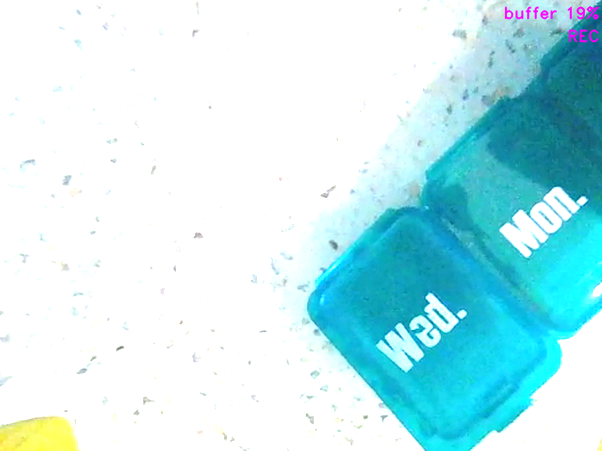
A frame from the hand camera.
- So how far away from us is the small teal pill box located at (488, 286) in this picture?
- 97 mm
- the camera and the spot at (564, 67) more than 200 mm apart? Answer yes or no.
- no
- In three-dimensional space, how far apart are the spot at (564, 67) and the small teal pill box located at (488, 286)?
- 42 mm
